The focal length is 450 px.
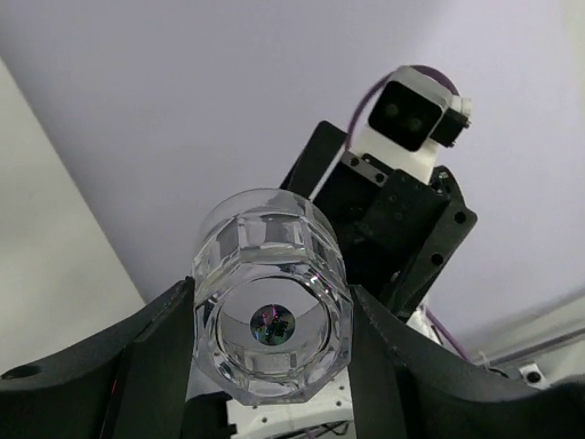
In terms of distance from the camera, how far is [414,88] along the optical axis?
28.3 cm

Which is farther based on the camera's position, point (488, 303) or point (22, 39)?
point (488, 303)

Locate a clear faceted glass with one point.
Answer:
(273, 311)

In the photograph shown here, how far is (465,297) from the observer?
2.929 feet

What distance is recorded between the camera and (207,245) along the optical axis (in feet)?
0.497

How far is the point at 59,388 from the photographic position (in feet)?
0.199

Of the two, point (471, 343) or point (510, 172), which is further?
point (471, 343)

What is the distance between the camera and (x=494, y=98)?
79.4 cm

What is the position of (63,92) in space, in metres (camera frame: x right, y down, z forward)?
(-0.393, -0.218, 0.767)

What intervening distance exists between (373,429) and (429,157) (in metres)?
0.242

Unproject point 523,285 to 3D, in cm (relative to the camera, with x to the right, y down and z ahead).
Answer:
(46.3, 13.2, 89.0)

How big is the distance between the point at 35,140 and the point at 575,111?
36.16 inches

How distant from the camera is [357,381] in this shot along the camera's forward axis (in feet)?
0.401

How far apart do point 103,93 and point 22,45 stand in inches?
5.82

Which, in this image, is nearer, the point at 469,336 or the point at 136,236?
the point at 136,236

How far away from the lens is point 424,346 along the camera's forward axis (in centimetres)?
9.0

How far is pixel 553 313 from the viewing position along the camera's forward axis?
2.982ft

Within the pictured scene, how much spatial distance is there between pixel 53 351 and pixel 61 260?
14.6cm
